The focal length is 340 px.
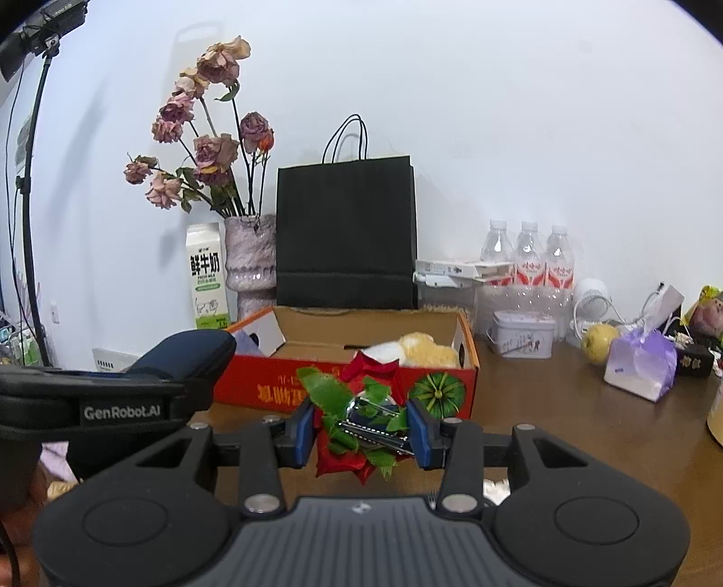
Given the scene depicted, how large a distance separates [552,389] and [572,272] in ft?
0.853

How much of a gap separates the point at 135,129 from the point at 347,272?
85.5 centimetres

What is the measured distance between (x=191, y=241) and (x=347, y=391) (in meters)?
0.586

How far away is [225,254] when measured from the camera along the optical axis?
0.636 meters

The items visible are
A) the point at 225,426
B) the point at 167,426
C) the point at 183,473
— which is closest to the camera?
the point at 183,473

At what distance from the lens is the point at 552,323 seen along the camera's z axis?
491mm

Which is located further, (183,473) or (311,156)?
(311,156)

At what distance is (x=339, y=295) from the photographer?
1.924ft

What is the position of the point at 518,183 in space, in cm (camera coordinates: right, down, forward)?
(29.7, -27.3, 55.7)

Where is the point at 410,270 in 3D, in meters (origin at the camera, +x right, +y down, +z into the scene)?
(0.076, -0.089, 0.542)

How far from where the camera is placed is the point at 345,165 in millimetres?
526

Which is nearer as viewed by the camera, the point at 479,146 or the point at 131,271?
the point at 479,146

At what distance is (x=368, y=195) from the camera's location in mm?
528

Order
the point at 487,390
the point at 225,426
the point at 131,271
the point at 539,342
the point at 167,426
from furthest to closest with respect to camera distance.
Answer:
the point at 131,271 → the point at 539,342 → the point at 487,390 → the point at 225,426 → the point at 167,426

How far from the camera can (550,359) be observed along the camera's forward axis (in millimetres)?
498

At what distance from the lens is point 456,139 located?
56.3 centimetres

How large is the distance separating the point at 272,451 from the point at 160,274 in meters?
0.949

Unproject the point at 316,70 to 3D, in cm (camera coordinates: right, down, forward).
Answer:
(-10.3, -56.0, 57.7)

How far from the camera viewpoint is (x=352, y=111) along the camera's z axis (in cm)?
59.2

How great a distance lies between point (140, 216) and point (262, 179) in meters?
0.472

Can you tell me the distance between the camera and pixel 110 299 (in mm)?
914

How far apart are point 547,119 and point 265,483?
73.0cm

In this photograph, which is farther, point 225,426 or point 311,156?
point 311,156
